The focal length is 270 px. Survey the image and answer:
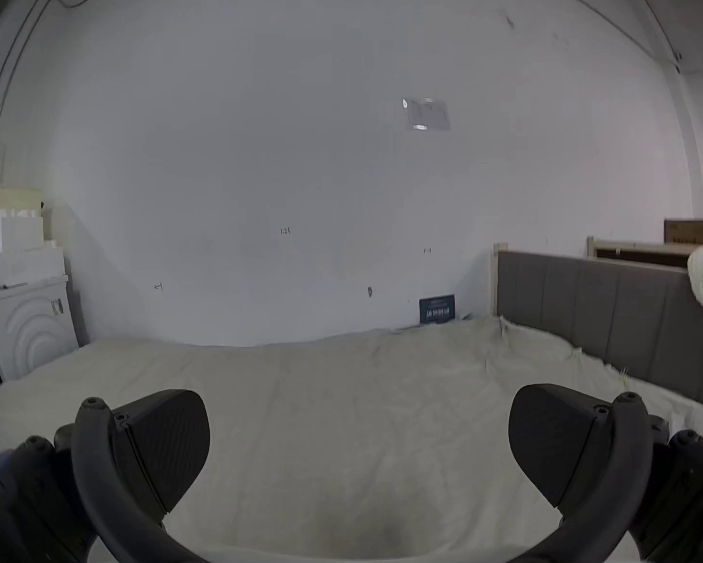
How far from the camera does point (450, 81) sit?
1.04m

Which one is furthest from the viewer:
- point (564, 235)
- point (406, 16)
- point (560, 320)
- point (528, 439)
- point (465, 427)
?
point (564, 235)

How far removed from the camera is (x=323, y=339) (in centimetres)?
112.3

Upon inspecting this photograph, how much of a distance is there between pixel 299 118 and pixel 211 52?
0.65 m

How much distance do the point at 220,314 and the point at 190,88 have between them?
1.08m

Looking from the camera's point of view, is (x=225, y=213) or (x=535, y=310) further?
(x=225, y=213)

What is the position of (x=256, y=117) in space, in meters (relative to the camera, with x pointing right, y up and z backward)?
(-0.424, 0.701, -0.998)

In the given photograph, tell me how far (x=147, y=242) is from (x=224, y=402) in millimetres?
868

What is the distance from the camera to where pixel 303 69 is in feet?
3.20

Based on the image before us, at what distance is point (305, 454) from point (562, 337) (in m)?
0.82

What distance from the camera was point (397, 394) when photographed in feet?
2.20

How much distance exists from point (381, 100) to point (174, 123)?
0.98m

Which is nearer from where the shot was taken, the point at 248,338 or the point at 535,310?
the point at 535,310

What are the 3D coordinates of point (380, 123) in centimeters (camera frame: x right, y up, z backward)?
(12.5, 68.8, -105.7)

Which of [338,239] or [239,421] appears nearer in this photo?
[239,421]

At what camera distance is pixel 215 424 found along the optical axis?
554mm

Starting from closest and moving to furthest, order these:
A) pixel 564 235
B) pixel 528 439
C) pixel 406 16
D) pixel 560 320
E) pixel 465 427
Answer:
pixel 528 439 → pixel 465 427 → pixel 560 320 → pixel 406 16 → pixel 564 235

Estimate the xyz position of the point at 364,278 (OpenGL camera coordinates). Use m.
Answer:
(0.055, 0.013, -1.161)

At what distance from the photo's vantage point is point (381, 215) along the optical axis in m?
1.13

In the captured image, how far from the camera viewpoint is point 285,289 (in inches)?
44.52

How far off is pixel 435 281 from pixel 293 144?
2.852ft

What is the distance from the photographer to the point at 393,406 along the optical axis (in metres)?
0.62

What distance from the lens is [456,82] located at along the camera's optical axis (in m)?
1.04
